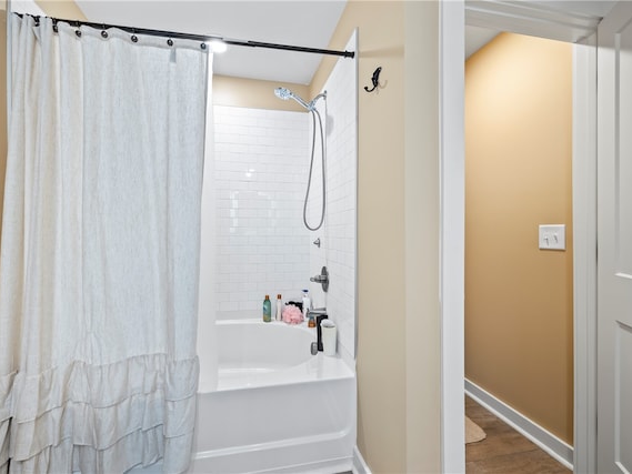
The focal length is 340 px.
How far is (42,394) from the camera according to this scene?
51.9 inches

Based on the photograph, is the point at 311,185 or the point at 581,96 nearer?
the point at 581,96

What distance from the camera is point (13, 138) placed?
1.31m

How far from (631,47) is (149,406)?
2.40 meters

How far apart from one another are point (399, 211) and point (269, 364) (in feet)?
5.81

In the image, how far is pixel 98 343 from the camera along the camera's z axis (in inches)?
54.6

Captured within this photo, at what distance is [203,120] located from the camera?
5.02 feet

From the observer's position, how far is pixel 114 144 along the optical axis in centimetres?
141

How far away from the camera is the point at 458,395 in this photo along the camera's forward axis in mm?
1179

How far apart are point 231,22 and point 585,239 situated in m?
2.19

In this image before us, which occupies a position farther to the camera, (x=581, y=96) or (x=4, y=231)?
(x=581, y=96)

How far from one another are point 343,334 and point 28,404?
4.74 feet

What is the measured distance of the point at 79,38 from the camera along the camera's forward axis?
1.40 metres

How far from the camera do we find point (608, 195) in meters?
1.41

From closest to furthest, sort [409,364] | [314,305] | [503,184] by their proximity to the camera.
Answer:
1. [409,364]
2. [503,184]
3. [314,305]

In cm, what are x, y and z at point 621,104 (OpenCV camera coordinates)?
(116, -50, 135)

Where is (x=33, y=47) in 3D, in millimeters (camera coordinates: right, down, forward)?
(-1175, -790, 1352)

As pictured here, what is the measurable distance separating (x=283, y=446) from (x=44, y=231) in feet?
4.71

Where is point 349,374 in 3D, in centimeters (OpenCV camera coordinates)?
(16, 69, 171)

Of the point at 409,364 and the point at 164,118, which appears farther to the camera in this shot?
the point at 164,118

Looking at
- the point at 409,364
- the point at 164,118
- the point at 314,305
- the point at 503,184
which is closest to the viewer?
the point at 409,364

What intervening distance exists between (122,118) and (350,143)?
3.63 feet

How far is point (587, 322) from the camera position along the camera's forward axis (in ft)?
4.98
